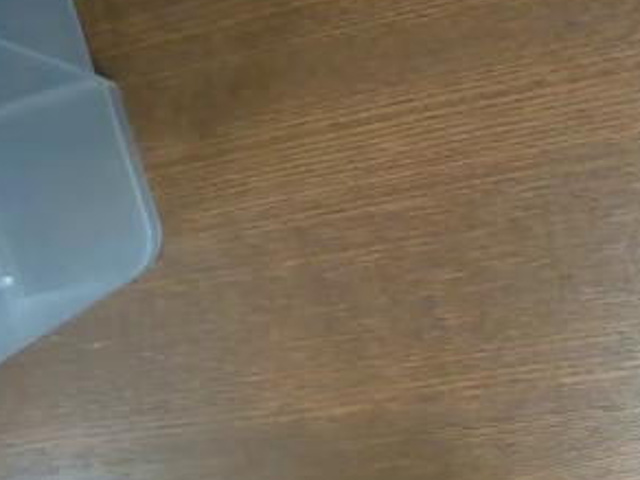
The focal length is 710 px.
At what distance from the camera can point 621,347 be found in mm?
249

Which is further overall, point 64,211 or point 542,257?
point 64,211

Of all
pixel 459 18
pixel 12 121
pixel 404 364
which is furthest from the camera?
pixel 12 121

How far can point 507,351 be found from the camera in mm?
260

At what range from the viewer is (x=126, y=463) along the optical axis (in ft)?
1.00

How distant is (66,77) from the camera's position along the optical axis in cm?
28.2

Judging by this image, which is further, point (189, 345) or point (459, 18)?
point (189, 345)

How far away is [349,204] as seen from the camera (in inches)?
10.47

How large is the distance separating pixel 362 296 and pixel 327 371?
3.3 cm

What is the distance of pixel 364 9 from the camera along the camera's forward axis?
255mm

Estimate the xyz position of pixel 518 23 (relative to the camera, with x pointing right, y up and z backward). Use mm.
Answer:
(69, 75, -243)

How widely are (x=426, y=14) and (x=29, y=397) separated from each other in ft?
0.73

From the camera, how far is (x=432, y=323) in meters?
0.27

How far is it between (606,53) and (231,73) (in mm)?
134

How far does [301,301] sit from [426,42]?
106 mm

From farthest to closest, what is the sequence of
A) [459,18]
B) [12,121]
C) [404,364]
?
[12,121] > [404,364] > [459,18]

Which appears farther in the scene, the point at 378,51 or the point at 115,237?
the point at 115,237

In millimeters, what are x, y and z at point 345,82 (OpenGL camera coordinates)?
(10, 57, -260)

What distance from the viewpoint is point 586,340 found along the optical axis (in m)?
0.25

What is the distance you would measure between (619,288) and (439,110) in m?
0.09

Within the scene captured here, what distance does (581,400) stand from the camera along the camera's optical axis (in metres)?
0.26

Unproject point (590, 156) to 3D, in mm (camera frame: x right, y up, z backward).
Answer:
(96, 30, -243)

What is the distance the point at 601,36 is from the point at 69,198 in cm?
20.7
